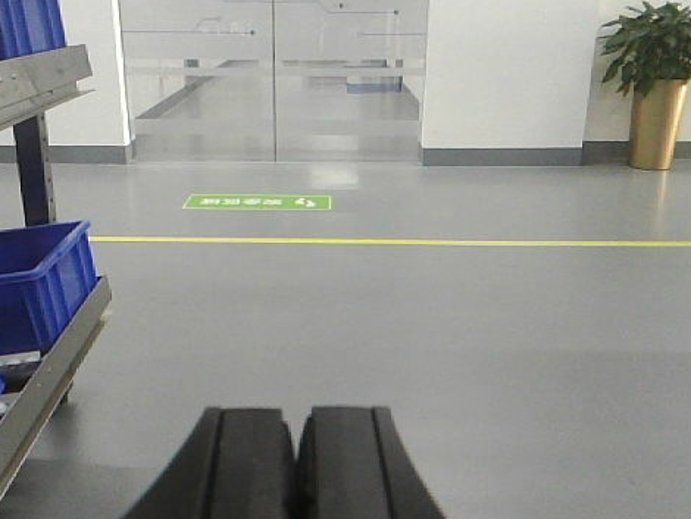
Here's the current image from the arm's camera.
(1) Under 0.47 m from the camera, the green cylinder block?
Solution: This photo doesn't show any green cylinder block.
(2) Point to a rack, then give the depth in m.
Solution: x=21, y=412, 1.14 m
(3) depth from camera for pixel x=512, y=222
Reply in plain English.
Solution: Around 3.30 m.
